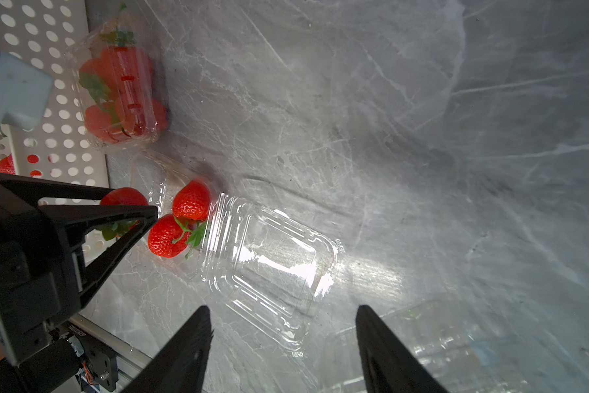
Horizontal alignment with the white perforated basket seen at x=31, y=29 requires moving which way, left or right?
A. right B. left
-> B
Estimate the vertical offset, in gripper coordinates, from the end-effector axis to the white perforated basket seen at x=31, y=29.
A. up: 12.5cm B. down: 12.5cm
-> A
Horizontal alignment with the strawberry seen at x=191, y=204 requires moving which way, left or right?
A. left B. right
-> A
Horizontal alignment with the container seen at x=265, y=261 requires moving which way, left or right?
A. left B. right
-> A
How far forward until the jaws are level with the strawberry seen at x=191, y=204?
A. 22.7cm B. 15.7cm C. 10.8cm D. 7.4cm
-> C
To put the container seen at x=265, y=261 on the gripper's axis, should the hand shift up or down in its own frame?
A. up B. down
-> B
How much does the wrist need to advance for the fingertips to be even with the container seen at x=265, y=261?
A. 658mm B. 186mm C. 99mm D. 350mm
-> C
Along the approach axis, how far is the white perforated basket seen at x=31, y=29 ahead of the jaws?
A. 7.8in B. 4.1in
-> A
